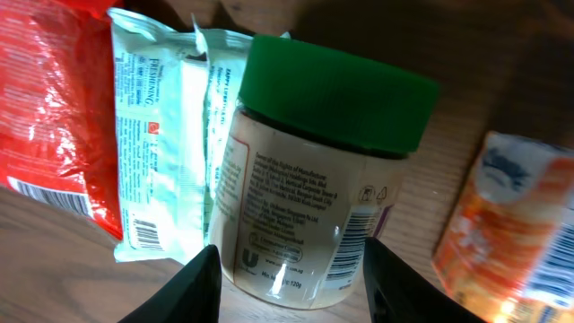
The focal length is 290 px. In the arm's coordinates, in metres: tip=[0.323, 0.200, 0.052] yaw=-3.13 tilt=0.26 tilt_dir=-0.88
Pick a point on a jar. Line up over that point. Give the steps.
Jar: at (332, 115)
Spot straight below the gripper: (283, 267)
Offset right in the image ~ 0.014 m
Offset up in the image ~ 0.049 m
Image right, in the arm's axes = (cos(yaw), sin(yaw)) = (cos(-3.13), sin(-3.13)) = (-1.000, -0.012)
Image up, in the arm's axes = (-sin(yaw), cos(yaw)) = (0.012, -1.000)
Move = offset right * image right + offset up * image up = 0.014 * (-1.000, -0.012) + 0.049 * (0.012, -1.000) = (-0.013, -0.049) m
Target = tip + move = (0.323, 0.200) + (-0.013, -0.049) = (0.310, 0.151) m
Length of the move = sqrt((-0.013)**2 + (-0.049)**2) = 0.051 m
Lined up before the move (within 0.02 m)? 0.051 >= 0.02, so no
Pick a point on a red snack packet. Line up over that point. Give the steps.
Red snack packet: at (58, 155)
Spot straight below the gripper: (283, 267)
Offset right in the image ~ -0.112 m
Offset up in the image ~ 0.026 m
Image right, in the arm's axes = (cos(yaw), sin(yaw)) = (cos(-3.13), sin(-3.13)) = (-1.000, -0.012)
Image up, in the arm's axes = (-sin(yaw), cos(yaw)) = (0.012, -1.000)
Move = offset right * image right + offset up * image up = -0.112 * (-1.000, -0.012) + 0.026 * (0.012, -1.000) = (0.112, -0.025) m
Target = tip + move = (0.323, 0.200) + (0.112, -0.025) = (0.435, 0.175) m
Length of the move = sqrt(0.112**2 + (-0.025)**2) = 0.115 m
Lined up before the move (within 0.02 m)? 0.115 >= 0.02, so no
